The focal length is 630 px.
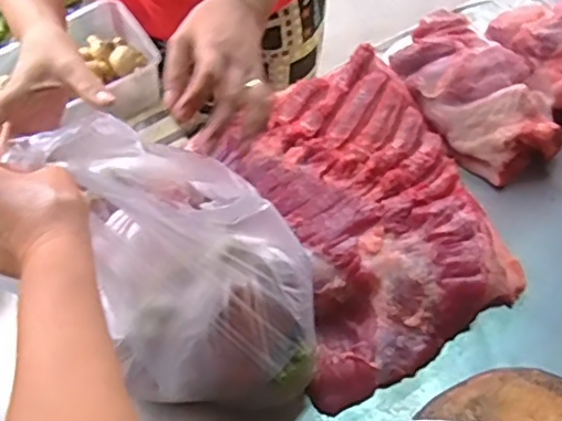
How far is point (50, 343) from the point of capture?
339 mm

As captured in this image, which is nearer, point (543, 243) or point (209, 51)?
point (209, 51)

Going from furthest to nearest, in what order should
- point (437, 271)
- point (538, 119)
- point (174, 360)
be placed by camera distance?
1. point (538, 119)
2. point (437, 271)
3. point (174, 360)

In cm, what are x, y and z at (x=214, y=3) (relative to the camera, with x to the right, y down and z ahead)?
(-5.7, -17.6, 53.6)

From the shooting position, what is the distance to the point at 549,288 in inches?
27.55

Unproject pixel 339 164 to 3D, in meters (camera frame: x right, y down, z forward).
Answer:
(0.068, -0.054, 0.736)

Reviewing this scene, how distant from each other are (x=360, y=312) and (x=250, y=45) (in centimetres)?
30.2

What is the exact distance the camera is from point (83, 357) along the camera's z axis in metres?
0.336

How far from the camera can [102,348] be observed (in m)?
0.353

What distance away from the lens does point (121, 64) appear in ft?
2.757

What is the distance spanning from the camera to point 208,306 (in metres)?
0.545

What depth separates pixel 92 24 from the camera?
90.4 centimetres

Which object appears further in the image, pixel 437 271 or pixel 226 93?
pixel 437 271

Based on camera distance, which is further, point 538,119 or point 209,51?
point 538,119

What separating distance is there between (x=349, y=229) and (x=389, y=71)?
0.230 metres

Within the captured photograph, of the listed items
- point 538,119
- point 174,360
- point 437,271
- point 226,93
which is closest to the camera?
point 226,93

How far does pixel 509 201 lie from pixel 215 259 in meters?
0.396

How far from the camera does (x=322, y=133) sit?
0.773 meters

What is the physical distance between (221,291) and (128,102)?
1.360 feet

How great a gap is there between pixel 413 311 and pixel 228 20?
0.348 m

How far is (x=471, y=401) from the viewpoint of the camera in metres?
0.550

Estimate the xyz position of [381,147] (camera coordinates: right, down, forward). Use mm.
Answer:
(118, -75, 748)

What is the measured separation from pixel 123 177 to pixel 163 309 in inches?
7.33
